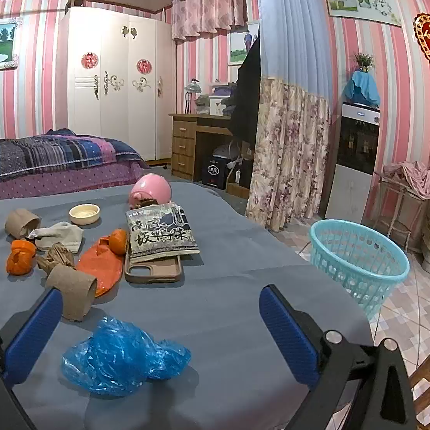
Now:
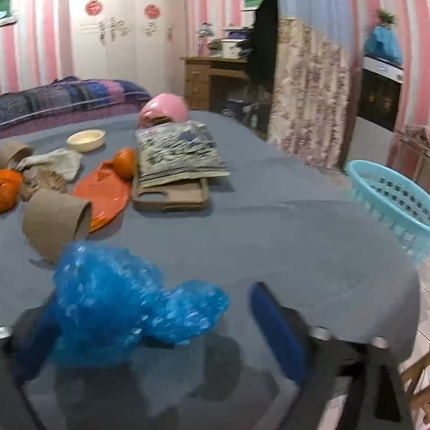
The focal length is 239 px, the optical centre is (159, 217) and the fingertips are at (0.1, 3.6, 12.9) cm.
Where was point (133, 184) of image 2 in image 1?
[125, 260]
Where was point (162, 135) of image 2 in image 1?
[147, 217]
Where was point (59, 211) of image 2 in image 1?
[74, 284]
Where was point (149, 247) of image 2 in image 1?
[137, 310]
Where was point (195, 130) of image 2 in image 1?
[174, 213]
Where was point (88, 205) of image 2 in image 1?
[94, 280]
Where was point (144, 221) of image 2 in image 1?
[134, 290]
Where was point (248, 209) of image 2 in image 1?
[214, 280]
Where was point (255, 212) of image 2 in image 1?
[218, 282]
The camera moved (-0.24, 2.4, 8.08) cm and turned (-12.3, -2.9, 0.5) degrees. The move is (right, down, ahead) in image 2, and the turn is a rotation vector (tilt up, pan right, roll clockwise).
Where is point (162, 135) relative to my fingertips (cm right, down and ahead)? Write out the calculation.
Same point in image 1: (147, 217)
Lens distortion: too large to triangulate
Depth ≈ 29.5 cm
Right of the camera ≈ 0.3 cm
Down from the camera ≈ -10.5 cm
Offset = (right, down, depth) - fingertips = (0.3, -10.5, 29.5) - (0.1, 3.6, 12.9) = (0.2, -14.1, 16.6) cm
Between the fingers? no
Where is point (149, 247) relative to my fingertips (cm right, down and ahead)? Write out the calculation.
Same point in image 1: (137, 310)
Lens distortion: small
Corrected for the turn = (137, 310) rotated by (12.3, 2.9, -0.5) degrees = (151, 255)
Disparity in y = 255 - 247 = 8 px, too small to triangulate
Depth ≈ 18.5 cm
Right of the camera = (x - centre x) · depth / focal length = (149 - 159) · 18.5 / 239 = -0.8 cm
Down from the camera = (y - centre y) · depth / focal length = (247 - 217) · 18.5 / 239 = 2.3 cm
Offset = (right, down, depth) - fingertips = (-0.8, 2.3, 18.5) - (0.1, 3.6, 12.9) = (-0.9, -1.3, 5.6) cm
Between the fingers? no
